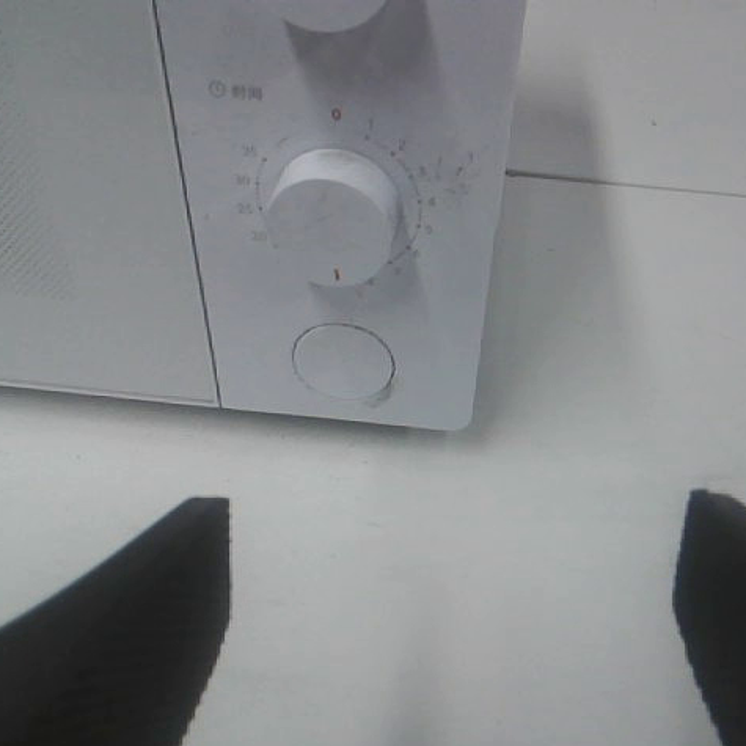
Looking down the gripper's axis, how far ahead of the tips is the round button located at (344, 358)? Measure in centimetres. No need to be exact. About 15 centimetres.
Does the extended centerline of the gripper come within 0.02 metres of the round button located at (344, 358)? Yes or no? No.
